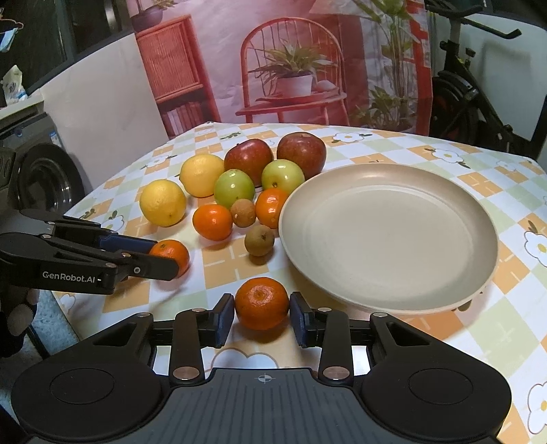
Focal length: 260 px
For a 4.4 centimetres opening, is the small brown fruit near (259, 238) narrow enough? True or false? true
How far off is the small brown fruit near (259, 238) from whoever took this picture? [cm] Roughly is fine. 21
For this photo, is the green fruit near (234, 185) or the washing machine near (50, 184) closer to the camera? green fruit
How far is the beige plate near (396, 239) from where the picture was taken? [cm] Roughly is fine. 20
